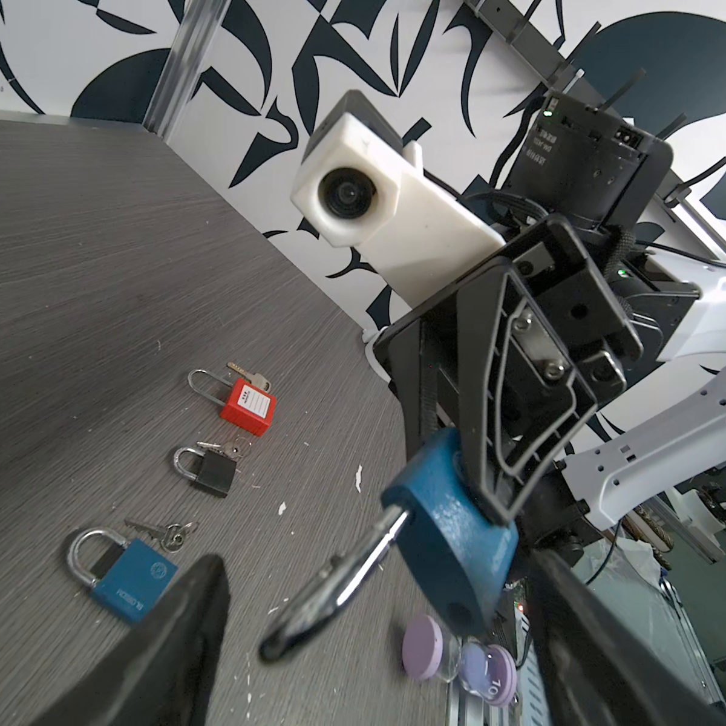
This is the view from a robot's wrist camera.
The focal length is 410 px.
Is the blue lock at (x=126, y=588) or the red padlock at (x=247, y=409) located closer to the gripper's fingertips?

The blue lock.

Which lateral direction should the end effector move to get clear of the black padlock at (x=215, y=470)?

Right.

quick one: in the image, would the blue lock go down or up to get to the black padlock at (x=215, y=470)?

Up.

